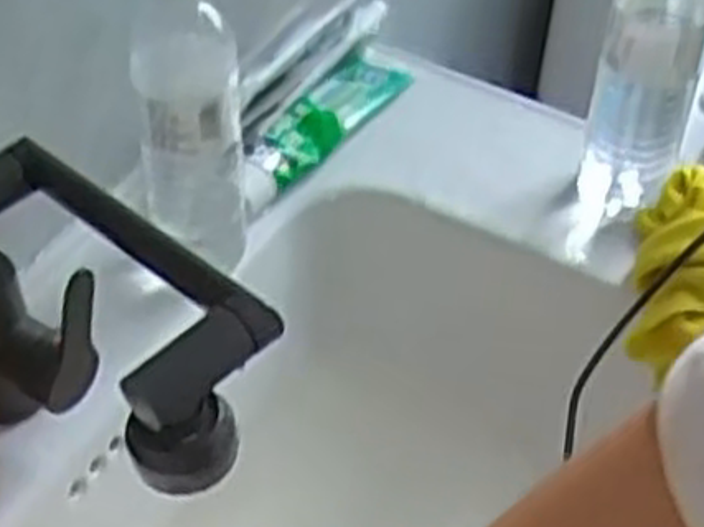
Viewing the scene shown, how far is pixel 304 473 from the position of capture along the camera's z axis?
2.602 feet

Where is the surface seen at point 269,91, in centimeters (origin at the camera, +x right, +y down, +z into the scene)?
(-5.8, -12.0, 86.3)

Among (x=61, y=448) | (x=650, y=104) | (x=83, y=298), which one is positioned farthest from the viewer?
(x=650, y=104)

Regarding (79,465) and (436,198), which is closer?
(79,465)

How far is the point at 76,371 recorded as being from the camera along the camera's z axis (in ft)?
2.148

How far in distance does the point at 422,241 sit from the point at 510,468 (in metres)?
0.160

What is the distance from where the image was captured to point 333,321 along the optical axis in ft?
2.652

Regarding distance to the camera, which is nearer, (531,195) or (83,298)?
(83,298)

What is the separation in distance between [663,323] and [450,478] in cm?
16.9

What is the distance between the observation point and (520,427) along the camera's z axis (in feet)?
2.620

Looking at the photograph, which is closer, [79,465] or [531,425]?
[79,465]

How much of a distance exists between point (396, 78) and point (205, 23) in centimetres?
23.3

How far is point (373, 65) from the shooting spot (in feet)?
2.979

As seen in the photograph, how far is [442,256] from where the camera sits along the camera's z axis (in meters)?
0.809

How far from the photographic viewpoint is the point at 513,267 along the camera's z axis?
0.807 m

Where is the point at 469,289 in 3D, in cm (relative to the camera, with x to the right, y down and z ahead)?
(7.7, 1.7, 80.5)

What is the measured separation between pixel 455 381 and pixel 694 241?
0.573 ft

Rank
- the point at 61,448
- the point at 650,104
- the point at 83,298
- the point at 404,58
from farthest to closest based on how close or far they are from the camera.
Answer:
the point at 404,58 → the point at 650,104 → the point at 61,448 → the point at 83,298

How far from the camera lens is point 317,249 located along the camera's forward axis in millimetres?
815

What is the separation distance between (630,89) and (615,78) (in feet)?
0.057

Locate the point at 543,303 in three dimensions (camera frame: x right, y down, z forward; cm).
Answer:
(12.4, 2.6, 79.7)

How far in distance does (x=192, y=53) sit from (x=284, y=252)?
0.175 m

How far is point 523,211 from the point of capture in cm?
84.1
